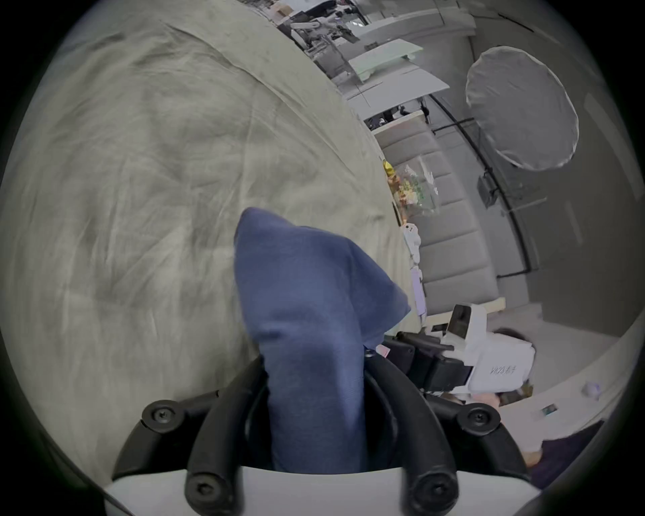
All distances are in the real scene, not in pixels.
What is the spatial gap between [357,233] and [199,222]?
207 mm

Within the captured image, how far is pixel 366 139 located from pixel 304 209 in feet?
2.412

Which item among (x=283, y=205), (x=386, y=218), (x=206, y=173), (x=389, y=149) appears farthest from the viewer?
(x=389, y=149)

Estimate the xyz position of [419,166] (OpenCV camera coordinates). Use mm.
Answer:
(390, -374, 653)

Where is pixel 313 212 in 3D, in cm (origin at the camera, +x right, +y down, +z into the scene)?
(-0.8, -4.3, 17.2)

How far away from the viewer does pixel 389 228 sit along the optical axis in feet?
1.549

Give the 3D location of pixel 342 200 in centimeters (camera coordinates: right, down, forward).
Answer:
(2.6, -7.8, 24.5)

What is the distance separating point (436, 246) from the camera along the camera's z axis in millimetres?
770

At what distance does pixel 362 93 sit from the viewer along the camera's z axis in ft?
7.946

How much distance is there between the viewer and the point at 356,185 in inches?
12.89

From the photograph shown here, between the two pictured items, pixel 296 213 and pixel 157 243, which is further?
pixel 296 213

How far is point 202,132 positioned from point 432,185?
0.769 meters

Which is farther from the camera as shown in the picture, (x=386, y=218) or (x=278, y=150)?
(x=386, y=218)

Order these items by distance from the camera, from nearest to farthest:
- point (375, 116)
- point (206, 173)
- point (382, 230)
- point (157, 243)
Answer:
point (157, 243)
point (206, 173)
point (382, 230)
point (375, 116)

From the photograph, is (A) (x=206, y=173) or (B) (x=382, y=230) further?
(B) (x=382, y=230)

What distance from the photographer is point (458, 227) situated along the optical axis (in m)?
0.722

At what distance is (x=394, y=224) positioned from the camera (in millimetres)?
575

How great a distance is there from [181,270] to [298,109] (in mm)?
259

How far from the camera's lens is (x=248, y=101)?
0.416ft

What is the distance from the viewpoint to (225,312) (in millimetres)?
79

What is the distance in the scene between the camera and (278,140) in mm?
152

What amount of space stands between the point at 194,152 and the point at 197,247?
55 mm

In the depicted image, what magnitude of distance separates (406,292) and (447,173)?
0.716 meters
